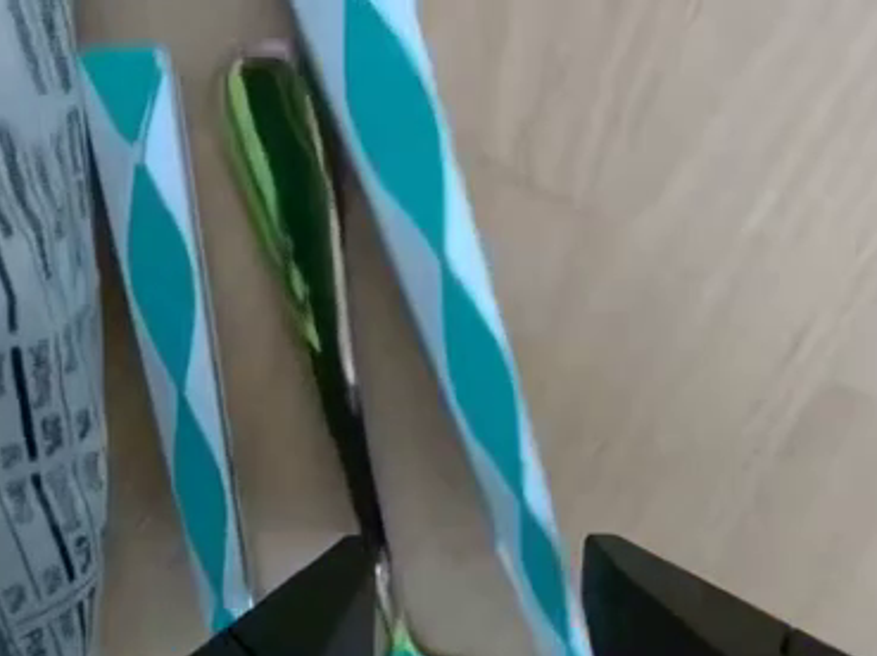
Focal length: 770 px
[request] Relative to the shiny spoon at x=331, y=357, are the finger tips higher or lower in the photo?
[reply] In the photo, the finger tips appear lower than the shiny spoon at x=331, y=357.
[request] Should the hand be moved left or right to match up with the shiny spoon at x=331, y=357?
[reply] Left.
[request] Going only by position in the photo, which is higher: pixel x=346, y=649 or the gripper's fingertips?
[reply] The gripper's fingertips are higher in the photo.
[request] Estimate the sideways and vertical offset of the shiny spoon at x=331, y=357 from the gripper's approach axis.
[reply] Move the gripper 21 mm left and 27 mm up.
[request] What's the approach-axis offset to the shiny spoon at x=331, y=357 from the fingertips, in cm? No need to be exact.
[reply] 1 centimetre.
